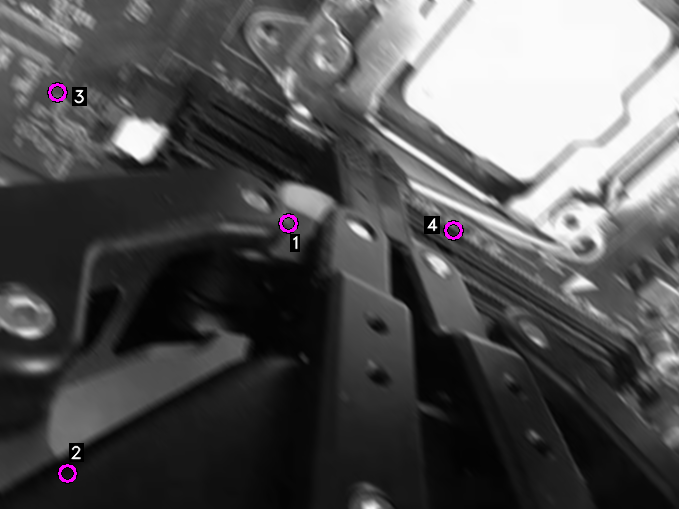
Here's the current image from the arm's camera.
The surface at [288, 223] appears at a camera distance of 4.4 inches.
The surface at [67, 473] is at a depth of 2.4 inches.
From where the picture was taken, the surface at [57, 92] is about 6.1 inches away.
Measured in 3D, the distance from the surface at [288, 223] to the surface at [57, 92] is 3.0 inches.
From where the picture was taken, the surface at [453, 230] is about 6.9 inches away.
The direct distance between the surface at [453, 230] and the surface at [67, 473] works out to 5.0 inches.
